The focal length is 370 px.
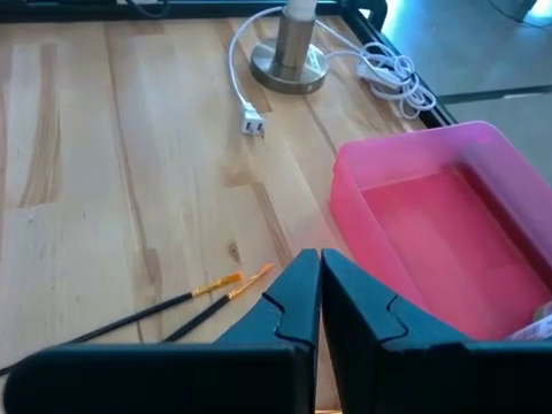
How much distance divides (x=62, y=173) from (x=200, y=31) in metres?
0.278

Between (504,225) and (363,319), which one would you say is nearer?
(363,319)

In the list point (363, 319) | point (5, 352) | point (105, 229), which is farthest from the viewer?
point (105, 229)

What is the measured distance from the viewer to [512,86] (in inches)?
85.06

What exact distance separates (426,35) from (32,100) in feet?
8.357

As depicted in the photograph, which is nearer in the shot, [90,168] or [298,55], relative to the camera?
[90,168]

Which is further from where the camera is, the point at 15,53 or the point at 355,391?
the point at 15,53

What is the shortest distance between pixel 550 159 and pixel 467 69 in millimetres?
743

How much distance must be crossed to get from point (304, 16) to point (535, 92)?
93.24 inches

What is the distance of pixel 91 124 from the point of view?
383 millimetres

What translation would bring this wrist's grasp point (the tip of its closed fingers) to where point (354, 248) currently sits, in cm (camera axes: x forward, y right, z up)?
(22.0, 5.5, -2.0)

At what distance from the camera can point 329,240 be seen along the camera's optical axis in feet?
1.121

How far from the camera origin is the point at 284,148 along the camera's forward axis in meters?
0.401

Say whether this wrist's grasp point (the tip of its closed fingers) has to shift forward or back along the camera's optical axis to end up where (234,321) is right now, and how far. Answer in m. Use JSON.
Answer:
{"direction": "forward", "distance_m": 0.180}

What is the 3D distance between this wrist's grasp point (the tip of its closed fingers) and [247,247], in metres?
0.222

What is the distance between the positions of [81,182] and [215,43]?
26.6 centimetres

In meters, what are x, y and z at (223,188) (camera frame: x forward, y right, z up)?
(0.360, -0.049, 0.018)

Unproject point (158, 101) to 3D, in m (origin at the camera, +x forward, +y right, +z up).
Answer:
(0.416, -0.129, 0.116)

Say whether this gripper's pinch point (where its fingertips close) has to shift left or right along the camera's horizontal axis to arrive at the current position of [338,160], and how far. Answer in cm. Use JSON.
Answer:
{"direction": "right", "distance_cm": 3.8}

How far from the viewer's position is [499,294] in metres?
0.332

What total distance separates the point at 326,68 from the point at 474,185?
0.230 m

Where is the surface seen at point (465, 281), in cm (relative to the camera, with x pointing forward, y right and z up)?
(33.7, 17.4, -6.8)

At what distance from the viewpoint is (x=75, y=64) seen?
0.431 metres

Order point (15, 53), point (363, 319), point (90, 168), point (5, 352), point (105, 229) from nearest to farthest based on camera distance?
point (363, 319), point (5, 352), point (105, 229), point (90, 168), point (15, 53)

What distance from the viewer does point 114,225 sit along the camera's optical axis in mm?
321

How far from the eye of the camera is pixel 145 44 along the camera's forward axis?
1.552ft

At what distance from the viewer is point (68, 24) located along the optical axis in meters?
0.474
